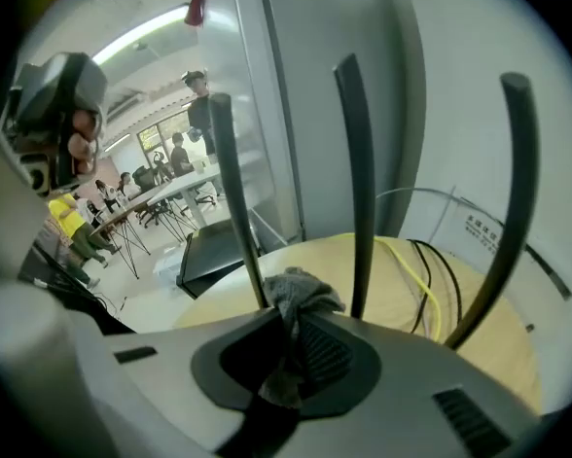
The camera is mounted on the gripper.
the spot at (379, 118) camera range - 31.1 centimetres
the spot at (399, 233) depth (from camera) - 37.1 centimetres
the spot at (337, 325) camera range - 6.9 centimetres
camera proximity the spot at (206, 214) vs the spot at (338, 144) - the spot at (338, 144)
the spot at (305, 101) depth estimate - 20.8 centimetres
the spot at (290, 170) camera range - 26.8 centimetres
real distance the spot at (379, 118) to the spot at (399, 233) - 34.2 centimetres
